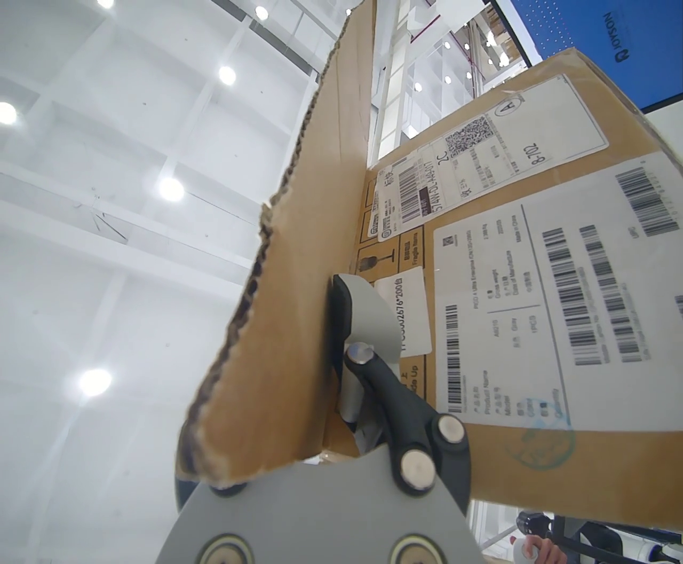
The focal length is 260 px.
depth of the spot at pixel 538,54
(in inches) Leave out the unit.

62.2

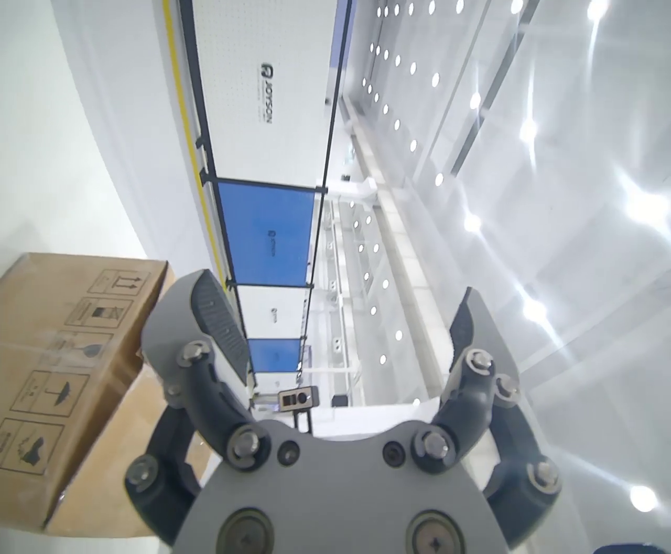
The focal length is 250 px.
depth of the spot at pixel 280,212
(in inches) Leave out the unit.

102.7

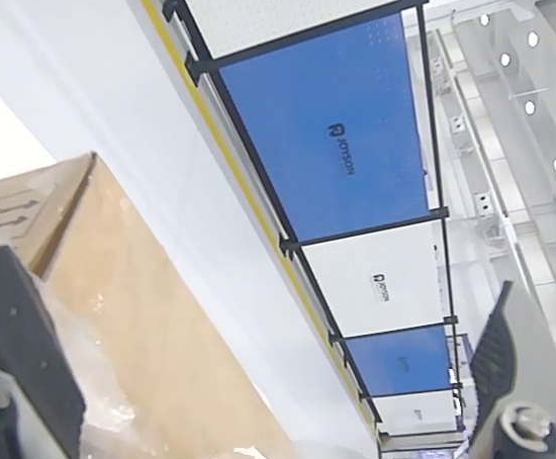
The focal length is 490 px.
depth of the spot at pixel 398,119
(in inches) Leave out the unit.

105.3

